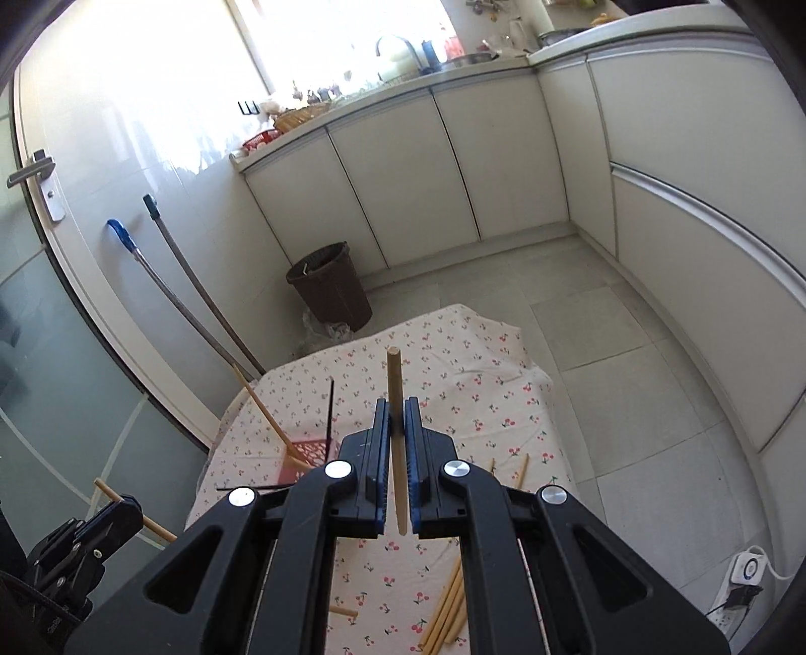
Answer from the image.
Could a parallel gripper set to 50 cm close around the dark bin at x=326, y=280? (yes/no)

Yes.

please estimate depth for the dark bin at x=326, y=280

40 in.

